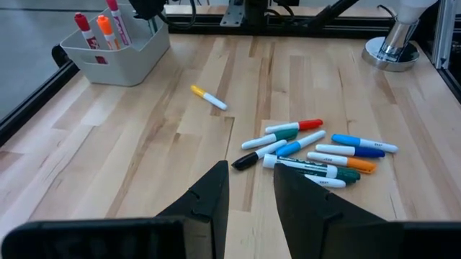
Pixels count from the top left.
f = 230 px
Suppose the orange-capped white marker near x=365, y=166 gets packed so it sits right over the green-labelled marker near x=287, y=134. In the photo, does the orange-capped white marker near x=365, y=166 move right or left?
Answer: left
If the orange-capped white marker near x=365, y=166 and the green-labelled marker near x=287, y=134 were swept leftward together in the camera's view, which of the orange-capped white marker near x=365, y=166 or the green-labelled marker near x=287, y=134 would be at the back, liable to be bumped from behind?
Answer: the orange-capped white marker
